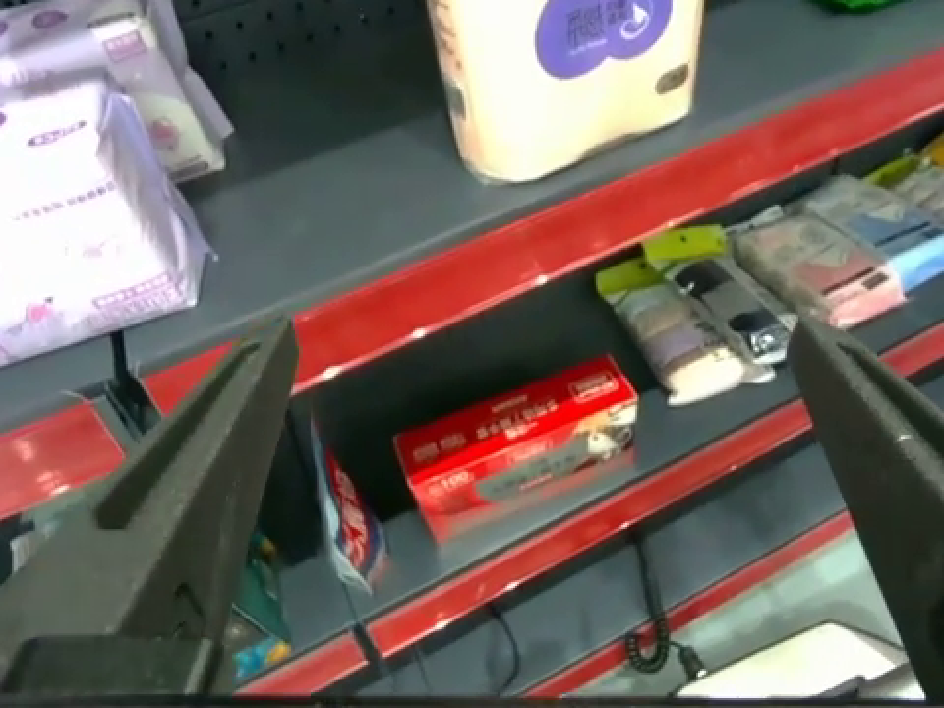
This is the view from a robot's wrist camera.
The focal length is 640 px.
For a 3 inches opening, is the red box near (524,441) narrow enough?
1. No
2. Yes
1
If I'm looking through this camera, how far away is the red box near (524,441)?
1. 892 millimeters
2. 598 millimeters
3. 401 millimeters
2
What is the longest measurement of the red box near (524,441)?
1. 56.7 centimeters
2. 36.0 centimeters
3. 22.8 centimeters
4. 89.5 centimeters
3
